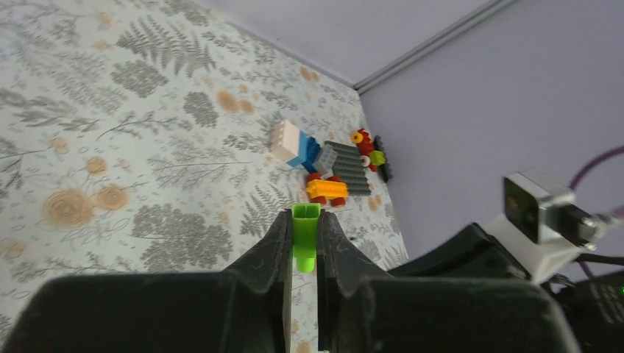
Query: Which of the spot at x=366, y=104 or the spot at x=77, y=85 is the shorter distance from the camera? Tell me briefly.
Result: Should be the spot at x=77, y=85.
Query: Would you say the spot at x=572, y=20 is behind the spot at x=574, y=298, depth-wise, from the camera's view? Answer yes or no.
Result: yes
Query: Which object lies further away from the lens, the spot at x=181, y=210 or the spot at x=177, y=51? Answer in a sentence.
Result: The spot at x=177, y=51 lies farther out.
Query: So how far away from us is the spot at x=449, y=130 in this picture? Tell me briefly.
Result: Maybe 83.8 cm.
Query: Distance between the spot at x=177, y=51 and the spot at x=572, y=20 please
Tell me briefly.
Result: About 82.2 cm.
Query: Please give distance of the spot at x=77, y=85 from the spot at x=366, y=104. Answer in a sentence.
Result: I get 78.6 cm.
